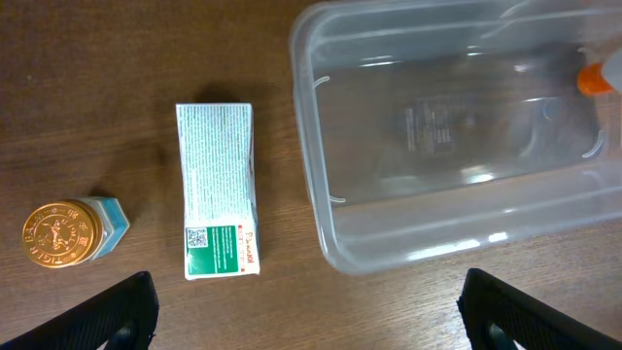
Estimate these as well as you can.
Give the vector from the gripper fingertips to the gold lid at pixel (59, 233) in meters, in the camera frame with x right, y down, z forward.
Answer: (-0.145, 0.000, 0.085)
